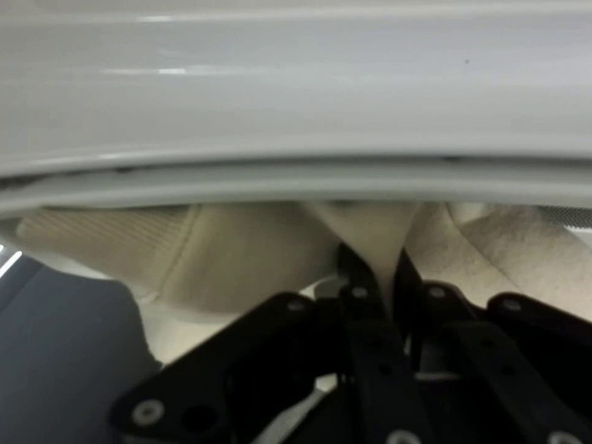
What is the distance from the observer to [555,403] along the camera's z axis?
78mm

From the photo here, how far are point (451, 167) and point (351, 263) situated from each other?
4.7cm

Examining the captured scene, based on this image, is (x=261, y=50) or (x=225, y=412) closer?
(x=225, y=412)

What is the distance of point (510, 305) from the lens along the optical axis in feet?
0.393

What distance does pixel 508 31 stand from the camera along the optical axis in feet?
0.359

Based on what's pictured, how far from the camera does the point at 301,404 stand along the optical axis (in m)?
0.122

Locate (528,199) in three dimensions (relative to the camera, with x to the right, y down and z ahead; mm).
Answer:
(62, -6, 121)

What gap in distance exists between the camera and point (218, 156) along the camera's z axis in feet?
0.396

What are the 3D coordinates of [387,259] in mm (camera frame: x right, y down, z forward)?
(29, 12, 146)

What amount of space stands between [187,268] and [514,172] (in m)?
0.099

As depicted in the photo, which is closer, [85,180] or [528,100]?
[528,100]

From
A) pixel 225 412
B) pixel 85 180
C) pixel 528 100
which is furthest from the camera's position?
pixel 85 180

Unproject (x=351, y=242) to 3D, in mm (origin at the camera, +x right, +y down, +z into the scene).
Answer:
(17, 7, 144)

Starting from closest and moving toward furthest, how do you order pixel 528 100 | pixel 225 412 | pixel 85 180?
pixel 225 412
pixel 528 100
pixel 85 180

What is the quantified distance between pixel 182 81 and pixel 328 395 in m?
0.088

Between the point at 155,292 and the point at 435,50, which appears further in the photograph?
the point at 155,292

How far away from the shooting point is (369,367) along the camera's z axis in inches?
3.54

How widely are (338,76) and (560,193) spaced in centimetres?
6.5

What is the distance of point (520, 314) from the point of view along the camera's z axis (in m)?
0.117

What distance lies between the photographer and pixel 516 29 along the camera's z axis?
109 mm

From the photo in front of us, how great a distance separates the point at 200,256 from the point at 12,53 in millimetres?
80

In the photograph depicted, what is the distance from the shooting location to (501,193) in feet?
0.394

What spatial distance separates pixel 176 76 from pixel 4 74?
0.052m
